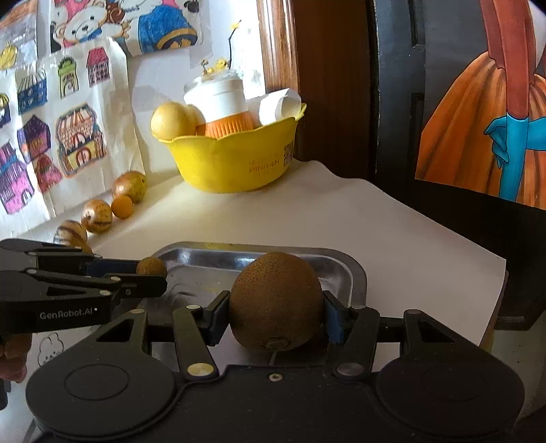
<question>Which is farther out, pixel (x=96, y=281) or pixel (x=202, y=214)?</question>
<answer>pixel (x=202, y=214)</answer>
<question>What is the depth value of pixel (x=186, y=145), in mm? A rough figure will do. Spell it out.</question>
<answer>two hundred sixty-three millimetres</answer>
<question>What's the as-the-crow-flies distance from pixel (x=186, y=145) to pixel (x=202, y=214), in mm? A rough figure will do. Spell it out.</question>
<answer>eighty-nine millimetres</answer>
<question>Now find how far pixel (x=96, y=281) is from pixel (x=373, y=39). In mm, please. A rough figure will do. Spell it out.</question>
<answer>five hundred eighty-two millimetres</answer>
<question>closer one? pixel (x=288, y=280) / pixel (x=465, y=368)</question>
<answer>pixel (x=465, y=368)</answer>
